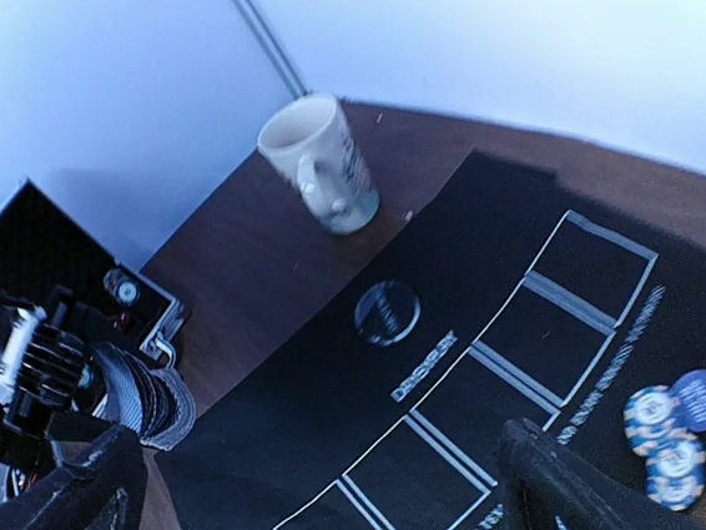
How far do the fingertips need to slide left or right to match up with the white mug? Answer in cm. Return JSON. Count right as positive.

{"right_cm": -0.9}

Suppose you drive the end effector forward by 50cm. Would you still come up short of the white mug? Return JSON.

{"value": false}

